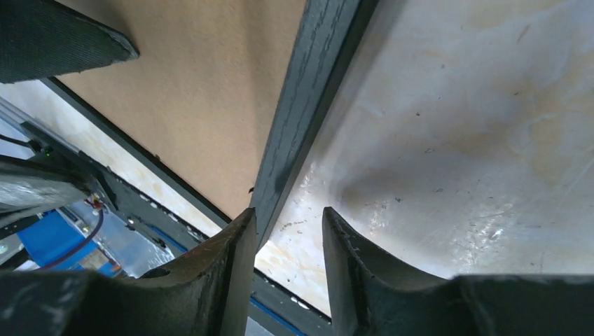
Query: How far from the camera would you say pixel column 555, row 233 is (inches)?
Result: 4 inches
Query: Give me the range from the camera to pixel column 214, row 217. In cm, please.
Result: 23 centimeters
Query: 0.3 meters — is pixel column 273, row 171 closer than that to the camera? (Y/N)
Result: Y
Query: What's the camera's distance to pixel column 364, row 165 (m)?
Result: 0.13 meters
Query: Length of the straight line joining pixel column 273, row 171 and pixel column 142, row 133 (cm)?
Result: 14 centimeters
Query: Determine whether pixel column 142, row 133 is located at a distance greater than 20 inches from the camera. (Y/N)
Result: N
